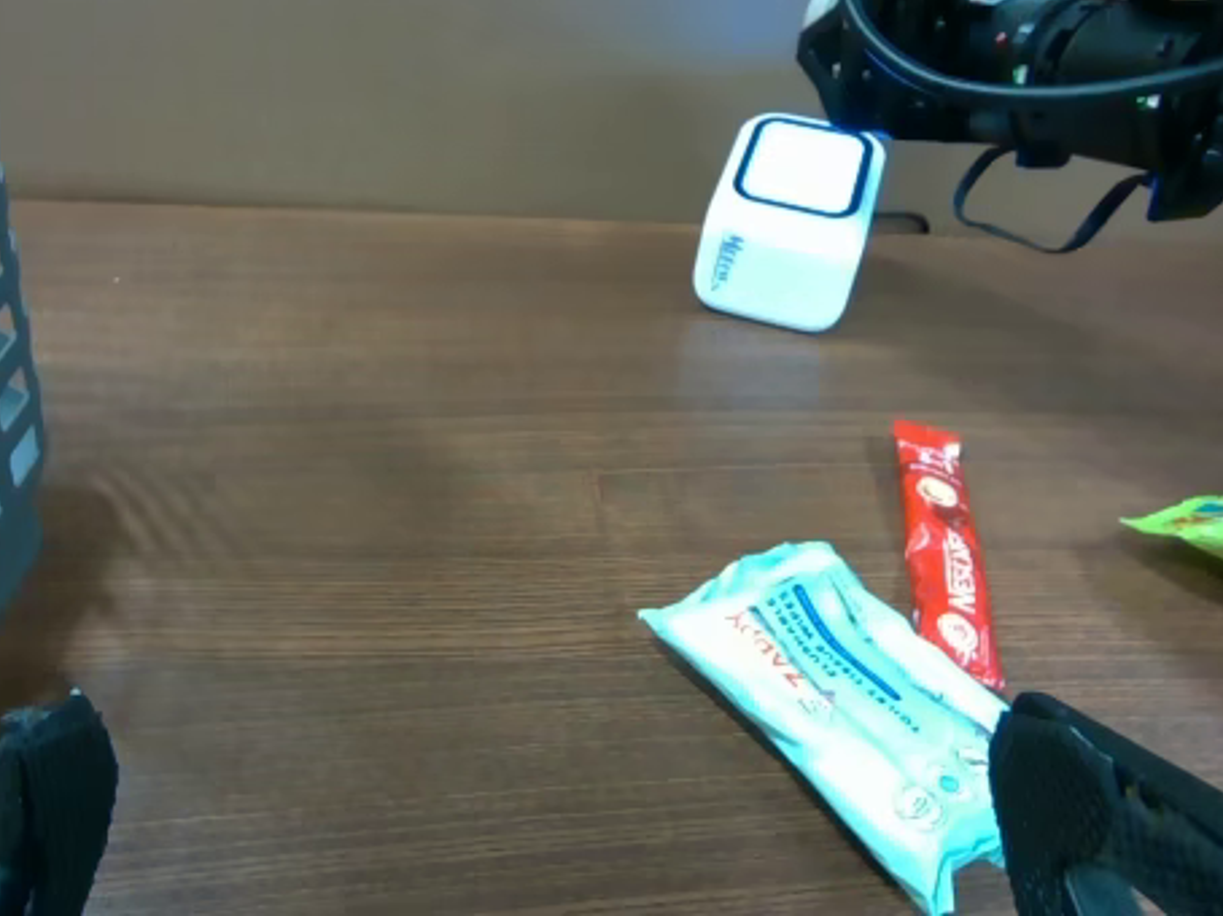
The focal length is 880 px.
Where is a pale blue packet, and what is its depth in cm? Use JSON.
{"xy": [857, 696], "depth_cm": 27.3}
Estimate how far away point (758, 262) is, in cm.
49.9
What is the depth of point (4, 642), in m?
0.293
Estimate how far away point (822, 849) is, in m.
0.259
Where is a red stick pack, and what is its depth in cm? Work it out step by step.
Pixel: (946, 567)
Endpoints: (905, 562), (979, 549)
Size in pixels = √((979 − 905)² + (562 − 549)²) = 75 px
Real size ≈ 3.1 cm
Distance from the camera = focal length × real size ÷ size in pixels = 880 × 3.1 ÷ 75 = 36.4 cm
